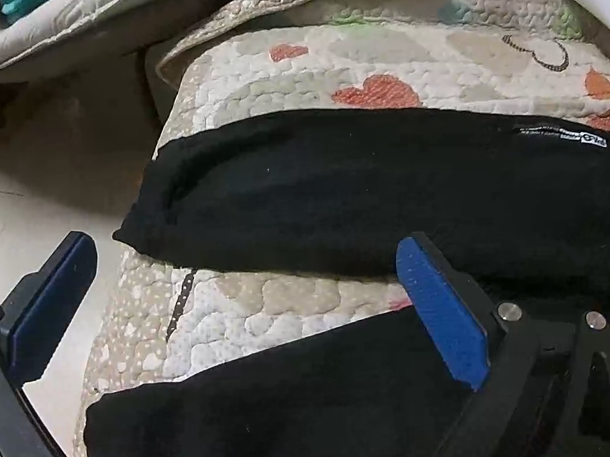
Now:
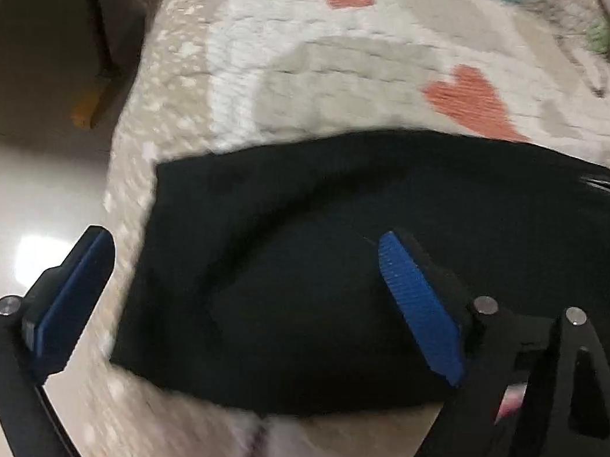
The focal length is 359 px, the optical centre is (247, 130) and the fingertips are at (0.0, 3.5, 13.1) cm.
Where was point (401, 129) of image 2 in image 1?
[296, 111]
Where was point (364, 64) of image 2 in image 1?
[287, 87]
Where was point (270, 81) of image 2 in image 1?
[227, 105]
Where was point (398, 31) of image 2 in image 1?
[320, 65]
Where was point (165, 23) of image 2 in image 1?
[179, 90]
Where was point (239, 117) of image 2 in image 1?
[206, 123]
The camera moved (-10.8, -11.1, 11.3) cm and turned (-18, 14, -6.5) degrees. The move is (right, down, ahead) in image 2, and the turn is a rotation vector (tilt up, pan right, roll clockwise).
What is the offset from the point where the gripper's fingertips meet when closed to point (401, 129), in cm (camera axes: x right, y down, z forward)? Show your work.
Match in image 1: (296, 111)
Lens distortion: small
Corrected for the turn = (296, 111) rotated by (18, -14, 6.5) degrees = (216, -7)
Shift in x = 216 − 401 = -185 px
Pixels from centre = 216 − 247 = -31 px
Depth = (focal length × move right − pixels from centre × move ahead) / shift = (359 × (-10.8) − (-31) × 11.3) / (-185) = (-3877.2 − (-350.3)) / (-185) = -3526.9 / (-185) = 19.1 cm
Right of the camera ≈ 8.8 cm
Down from the camera ≈ -0.1 cm
Offset = (right, down, depth) − fingertips = (8.8, -0.1, 19.1) − (0.0, 3.5, 13.1) = (8.8, -3.6, 6.0) cm
Between the fingers? no
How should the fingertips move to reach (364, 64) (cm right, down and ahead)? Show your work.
Match in image 1: (287, 87)
Lens distortion: small
Corrected for the turn = (287, 87) rotated by (18, -14, 6.5) degrees = (210, -36)
Shift in x = 210 − 364 = -154 px
Pixels from centre = 210 − 247 = -37 px
Depth = (focal length × move right − pixels from centre × move ahead) / shift = (359 × (-10.8) − (-37) × 11.3) / (-154) = (-3877.2 − (-418.1)) / (-154) = -3459.1 / (-154) = 22.5 cm
Right of the camera ≈ 7.8 cm
Down from the camera ≈ -4.3 cm
Offset = (right, down, depth) − fingertips = (7.8, -4.3, 22.5) − (0.0, 3.5, 13.1) = (7.8, -7.8, 9.4) cm
Between the fingers? no
